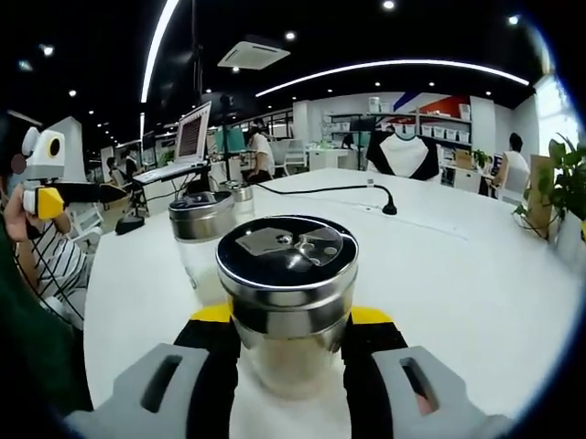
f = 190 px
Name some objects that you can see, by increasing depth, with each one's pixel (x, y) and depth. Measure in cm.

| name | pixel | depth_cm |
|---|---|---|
| black power cable | [390, 208] | 39.5 |
| silver laptop | [189, 152] | 69.0 |
| white office chair | [279, 148] | 258.6 |
| white storage bin | [439, 132] | 312.8 |
| white storage bin | [426, 130] | 335.7 |
| white office chair | [296, 155] | 342.3 |
| white storage bin | [409, 129] | 374.1 |

